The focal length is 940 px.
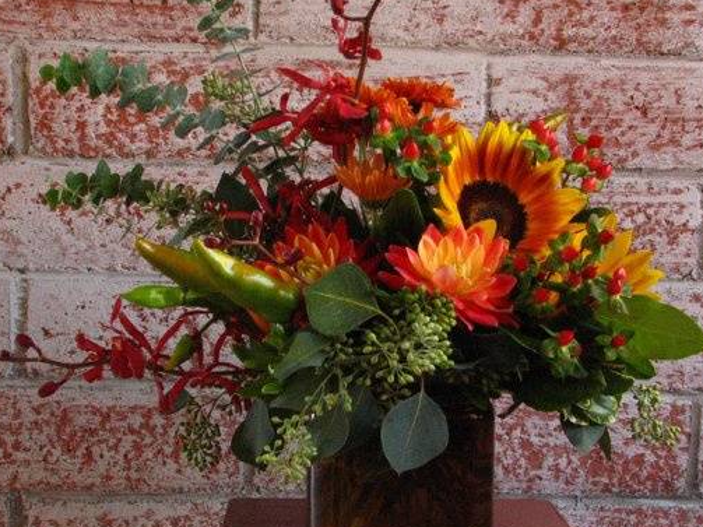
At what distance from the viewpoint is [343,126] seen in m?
0.61

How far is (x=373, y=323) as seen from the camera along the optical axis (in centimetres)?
57

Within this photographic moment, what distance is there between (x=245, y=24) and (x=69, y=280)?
34 cm

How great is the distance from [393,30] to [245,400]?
20.8 inches

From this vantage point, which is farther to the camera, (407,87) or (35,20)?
(35,20)

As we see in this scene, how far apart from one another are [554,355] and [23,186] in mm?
680

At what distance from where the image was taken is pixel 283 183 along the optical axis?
67cm

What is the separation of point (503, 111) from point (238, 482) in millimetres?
504

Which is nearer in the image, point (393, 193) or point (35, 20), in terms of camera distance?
point (393, 193)

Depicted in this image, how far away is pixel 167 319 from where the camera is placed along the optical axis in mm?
1032

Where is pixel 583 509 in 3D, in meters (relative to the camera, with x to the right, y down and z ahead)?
(0.26, 0.28, 1.05)

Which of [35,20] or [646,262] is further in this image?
[35,20]

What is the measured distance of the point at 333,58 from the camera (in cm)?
102

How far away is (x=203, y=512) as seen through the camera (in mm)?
1042

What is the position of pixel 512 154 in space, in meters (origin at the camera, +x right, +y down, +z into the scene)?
(0.10, -0.07, 0.61)

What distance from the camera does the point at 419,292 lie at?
54 centimetres

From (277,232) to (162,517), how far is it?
0.52 m

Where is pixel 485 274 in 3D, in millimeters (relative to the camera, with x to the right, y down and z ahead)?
(78, 7, 546)

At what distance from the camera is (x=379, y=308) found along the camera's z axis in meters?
0.56

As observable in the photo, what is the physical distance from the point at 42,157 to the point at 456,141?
0.57 metres

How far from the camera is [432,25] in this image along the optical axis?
3.37ft
